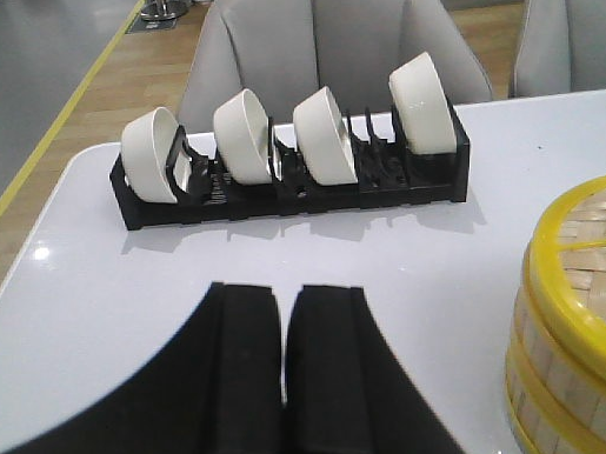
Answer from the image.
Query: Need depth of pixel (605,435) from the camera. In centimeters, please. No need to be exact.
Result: Roughly 35 cm from the viewpoint.
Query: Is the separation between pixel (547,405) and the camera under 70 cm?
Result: Yes
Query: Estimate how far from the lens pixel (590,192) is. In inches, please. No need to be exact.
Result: That's 17 in.
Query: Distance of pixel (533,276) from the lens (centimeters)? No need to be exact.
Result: I'd say 37 cm.
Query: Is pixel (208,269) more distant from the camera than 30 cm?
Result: Yes
